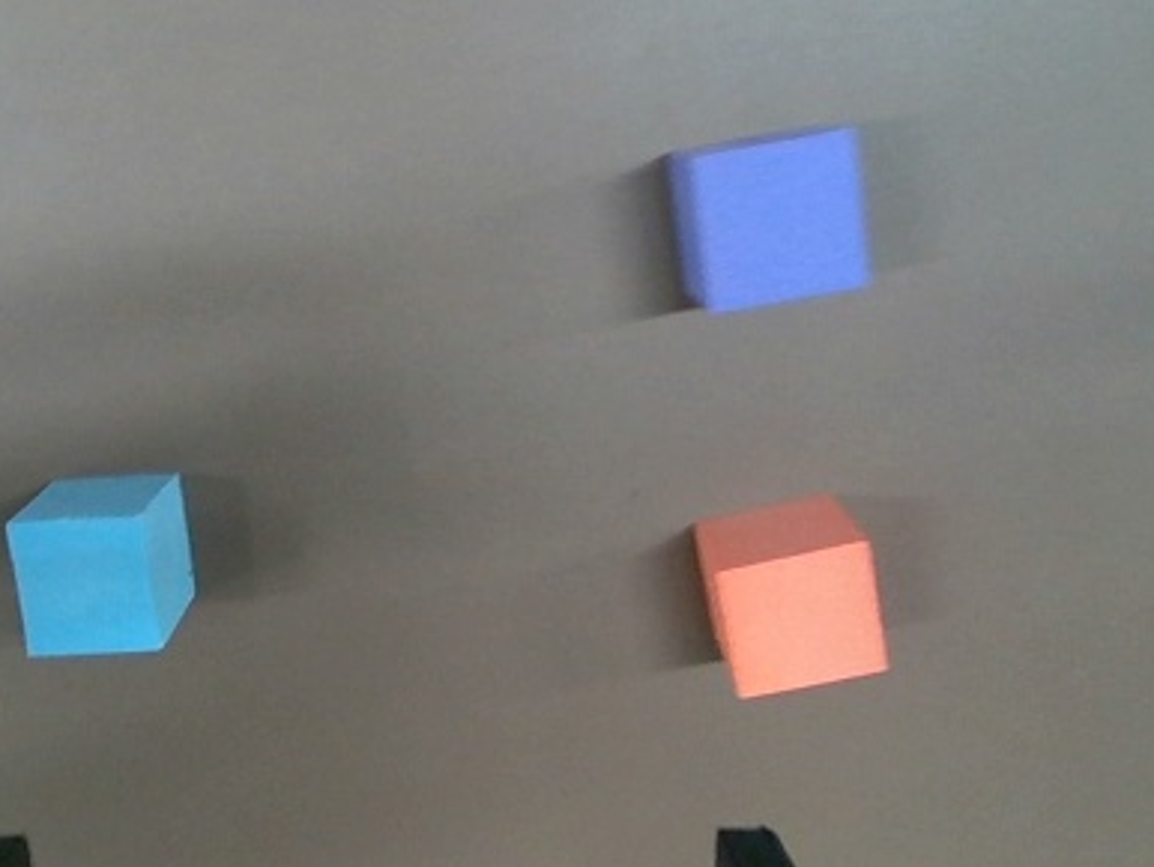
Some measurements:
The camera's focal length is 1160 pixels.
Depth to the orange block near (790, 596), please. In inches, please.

The distance between the lens and the orange block near (790, 596) is 18.7 inches.

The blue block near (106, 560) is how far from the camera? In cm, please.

Measured from the camera, the blue block near (106, 560) is 47.6 centimeters away.

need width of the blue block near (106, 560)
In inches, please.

The blue block near (106, 560) measures 3.1 inches across.

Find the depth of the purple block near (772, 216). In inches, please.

From the viewpoint of this photo, the purple block near (772, 216) is 16.9 inches away.

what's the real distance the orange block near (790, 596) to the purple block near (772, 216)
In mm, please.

distance from the orange block near (790, 596) to the purple block near (772, 216) is roughly 155 millimeters

